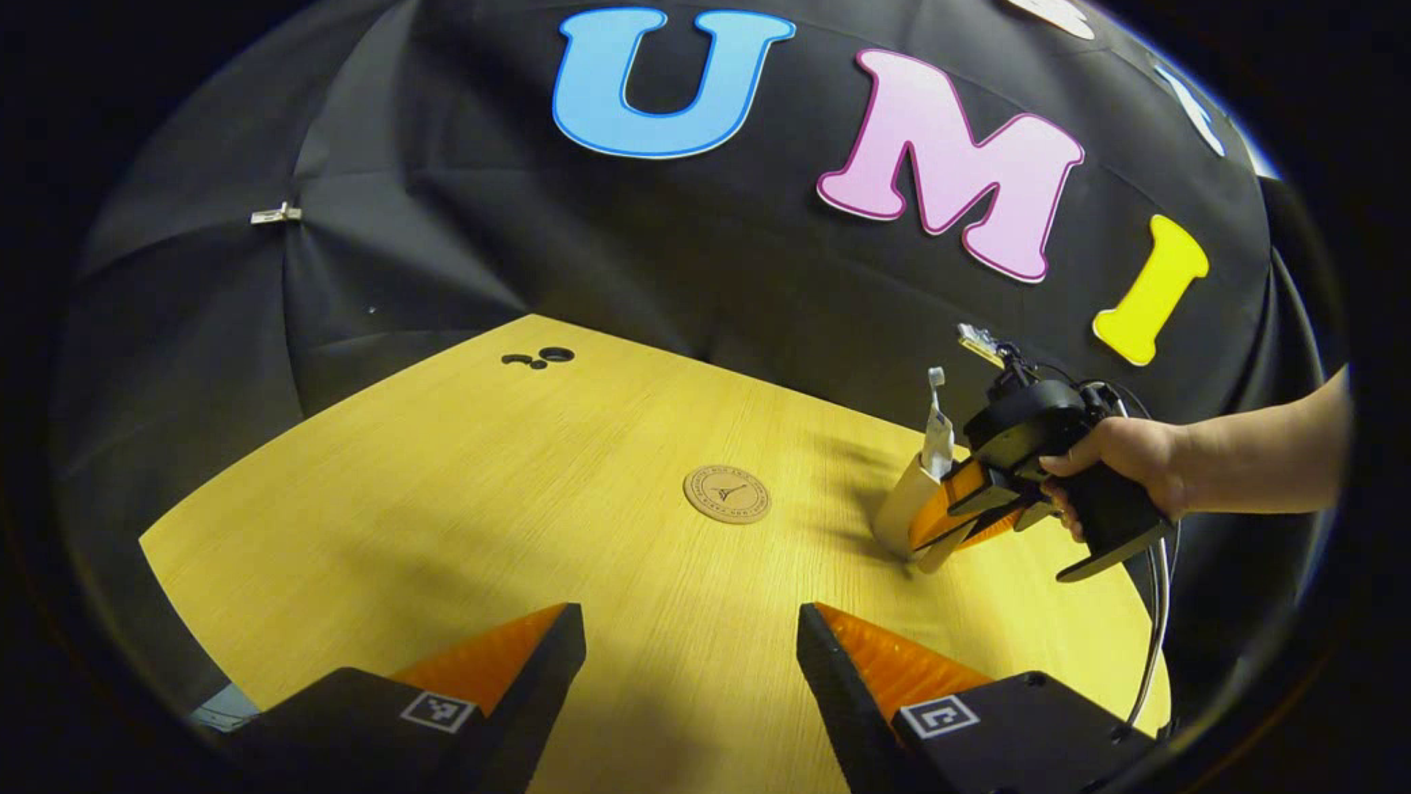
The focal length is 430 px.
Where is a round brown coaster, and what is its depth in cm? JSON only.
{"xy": [726, 493], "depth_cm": 42.7}
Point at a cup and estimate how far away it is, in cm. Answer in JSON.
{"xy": [902, 509], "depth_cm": 39.2}
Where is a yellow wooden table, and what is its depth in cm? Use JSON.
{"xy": [441, 493], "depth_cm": 32.8}
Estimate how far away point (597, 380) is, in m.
0.57
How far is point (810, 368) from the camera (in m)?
0.65
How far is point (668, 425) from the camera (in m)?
0.51
